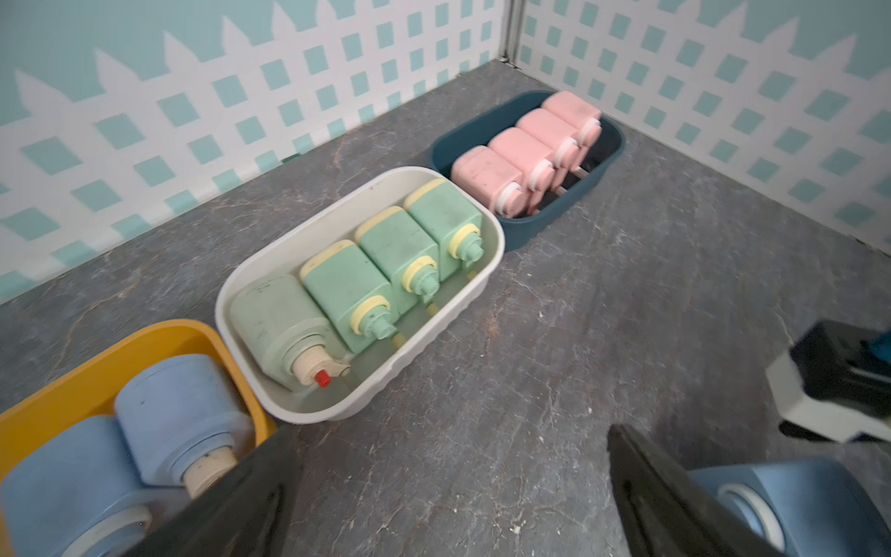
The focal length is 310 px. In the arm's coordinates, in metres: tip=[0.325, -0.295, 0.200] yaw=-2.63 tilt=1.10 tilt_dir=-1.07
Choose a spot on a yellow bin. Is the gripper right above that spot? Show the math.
Yellow bin: at (159, 337)
Where the gripper would land: (448, 487)
Error right in the picture: about -0.232 m
Error up in the picture: about 0.091 m
Picture right, in the arm's axes = (cos(yaw), sin(yaw)) = (cos(-2.63), sin(-2.63)) = (-0.872, -0.490)
Picture up, in the arm's axes = (-sin(yaw), cos(yaw)) = (0.490, -0.872)
Move = error right * picture right + error up * picture up = -0.232 * (-0.872, -0.490) + 0.091 * (0.490, -0.872) = (0.247, 0.034) m
Target = tip + move = (0.325, -0.295) + (0.247, 0.034) = (0.572, -0.261) m
Length of the move = sqrt(0.247^2 + 0.034^2) = 0.249 m
Lined up (within 0.02 m)? 0.249 >= 0.02, so no
